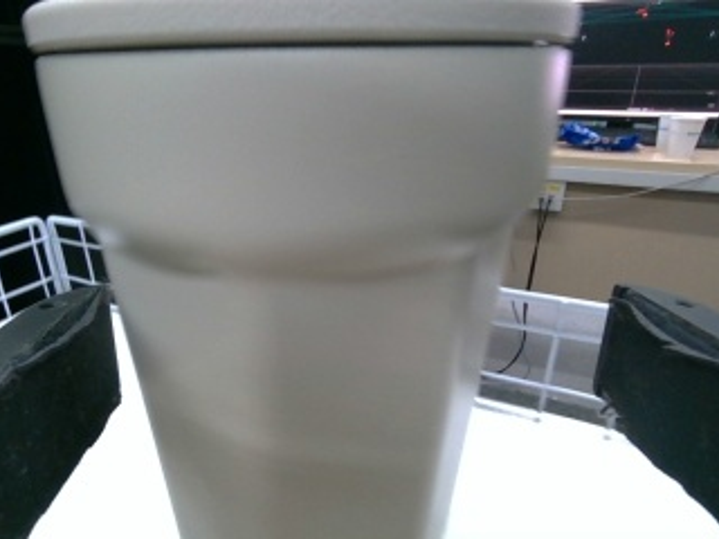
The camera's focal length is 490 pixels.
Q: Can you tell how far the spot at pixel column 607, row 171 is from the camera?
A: 1.34 m
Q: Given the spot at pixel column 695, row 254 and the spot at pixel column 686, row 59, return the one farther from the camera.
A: the spot at pixel column 686, row 59
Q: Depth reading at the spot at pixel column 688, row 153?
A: 1.38 m
